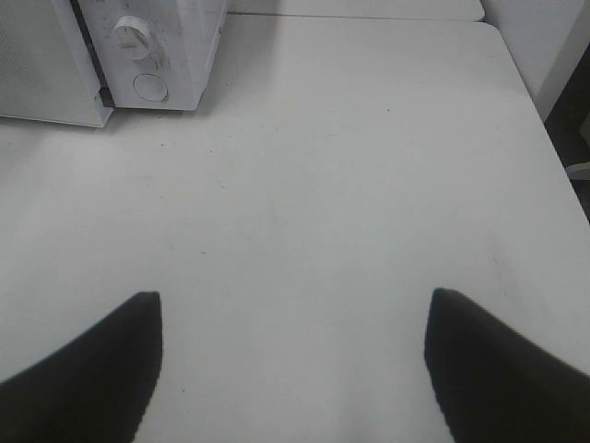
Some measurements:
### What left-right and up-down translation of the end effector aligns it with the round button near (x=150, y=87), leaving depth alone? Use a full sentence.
For a straight-on approach to the round button near (x=150, y=87), shift the end effector 14.6 centimeters left and 1.2 centimeters up.

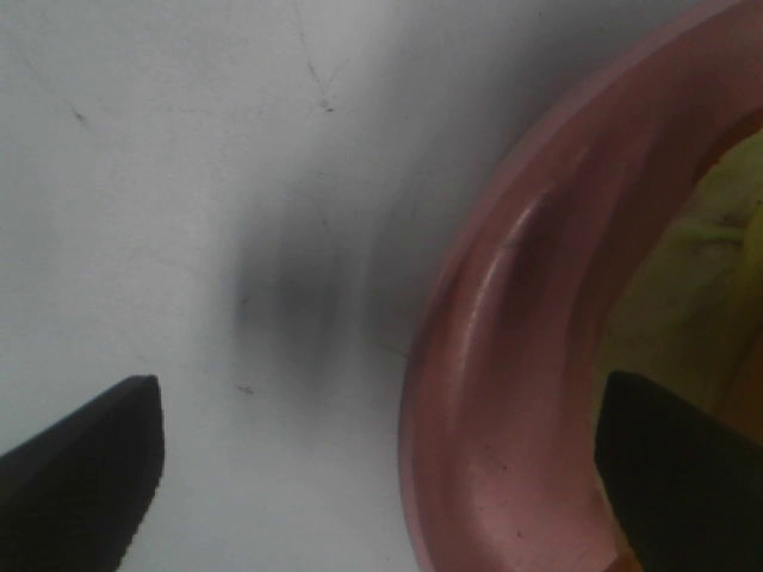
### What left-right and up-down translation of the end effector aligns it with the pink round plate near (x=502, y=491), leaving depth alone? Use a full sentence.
For a straight-on approach to the pink round plate, shift the end effector 3.6 centimeters right and 5.2 centimeters down.

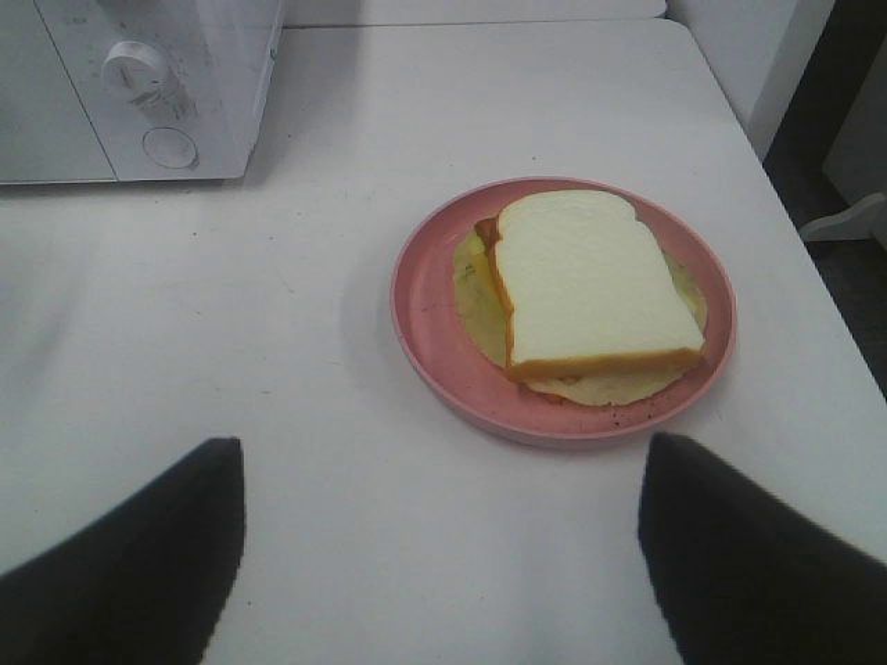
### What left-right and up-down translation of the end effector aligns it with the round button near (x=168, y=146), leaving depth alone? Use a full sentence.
For a straight-on approach to the round button near (x=168, y=146), shift the end effector 18.4 centimeters left and 0.3 centimeters up.

